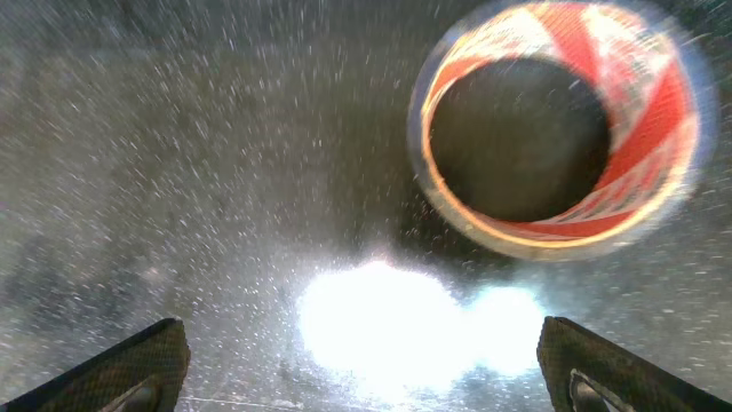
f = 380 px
[request] Viewing this image upside down (turned, not mirrored), which side of the red-and-white tape roll located at (557, 127) is the bright glare located at (389, 321) on, right or left?
[reply] Right.
[request] Which direction, left or right as seen by the camera, moves the red-and-white tape roll located at (557, 127) horizontally farther from the bright glare located at (389, 321)?
[reply] Right.
